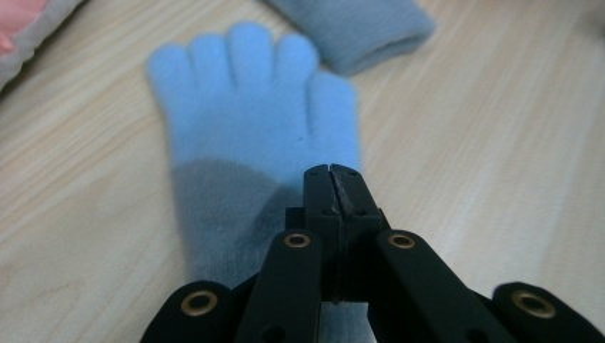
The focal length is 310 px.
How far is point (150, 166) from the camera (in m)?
0.119
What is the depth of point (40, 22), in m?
0.121
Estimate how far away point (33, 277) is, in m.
0.100
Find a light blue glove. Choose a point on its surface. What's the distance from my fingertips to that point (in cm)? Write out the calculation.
Where the fingertips would meet: pixel (329, 192), depth ≈ 11.4 cm
Light blue glove: pixel (248, 106), depth ≈ 11.4 cm
Forward = object depth - fingertip depth = 11.4 - 11.4 = 0.0 cm
Right of the fingertips ≈ -2.9 cm
Down from the fingertips ≈ -3.1 cm
Straight-line distance = sqrt(forward^2 + right^2 + down^2) = sqrt(0.0^2 + (-2.9)^2 + (-3.1)^2) = 4.2 cm
